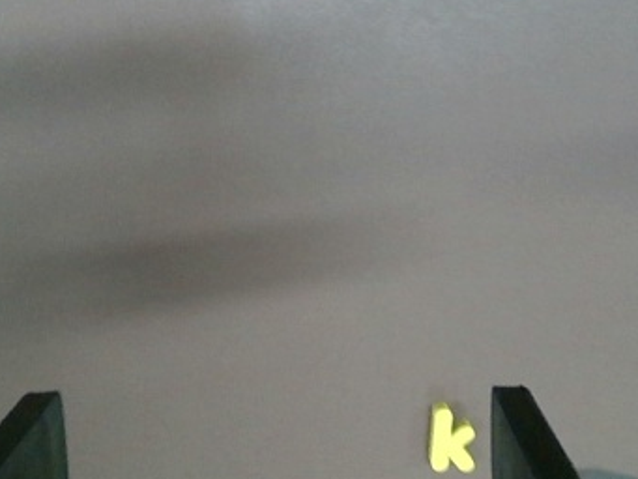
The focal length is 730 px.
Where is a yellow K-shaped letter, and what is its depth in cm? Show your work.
Position in the image: (449, 440)
Endpoints: (451, 410), (451, 464)
Apparent size = 464 - 410 = 54 px
Actual size ~ 2.7 cm
Distance = focal length * actual size / apparent size = 730 * 2.7 / 54 = 36.5 cm
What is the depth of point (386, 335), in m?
0.350
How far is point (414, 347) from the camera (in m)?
0.352
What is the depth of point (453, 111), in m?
0.338
